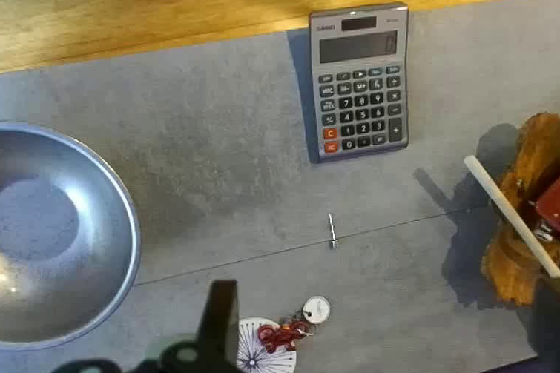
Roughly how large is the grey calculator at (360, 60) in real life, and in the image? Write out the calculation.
Real span ≈ 14.3 cm
Endpoints: (358, 8), (365, 153)
Span in pixels = sqrt((365 - 358)^2 + (153 - 8)^2) = 145 px
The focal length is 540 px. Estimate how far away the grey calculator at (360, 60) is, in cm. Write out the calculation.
Distance = focal length * real span / span in pixels = 540 * 14.3 / 145 = 53.3 cm
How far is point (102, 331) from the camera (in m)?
0.570
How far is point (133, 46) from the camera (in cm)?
120.8
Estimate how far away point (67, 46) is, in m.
1.177
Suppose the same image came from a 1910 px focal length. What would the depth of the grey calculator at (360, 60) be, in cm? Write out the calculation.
Distance = focal length * real span / span in pixels = 1910 * 14.3 / 145 = 188.4 cm
